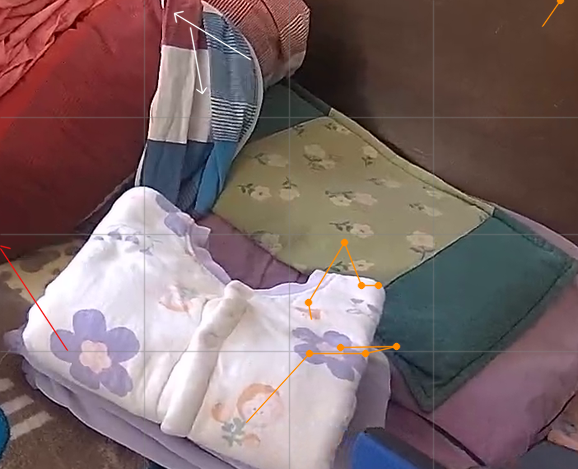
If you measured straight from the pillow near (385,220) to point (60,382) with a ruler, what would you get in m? 0.337 m
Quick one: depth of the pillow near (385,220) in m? 0.581 m
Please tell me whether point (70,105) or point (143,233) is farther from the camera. Point (70,105)
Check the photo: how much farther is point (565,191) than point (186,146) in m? 0.131 m
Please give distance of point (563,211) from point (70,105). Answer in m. 0.605 m
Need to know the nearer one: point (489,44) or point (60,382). Point (60,382)
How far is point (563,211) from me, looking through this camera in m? 0.746 m
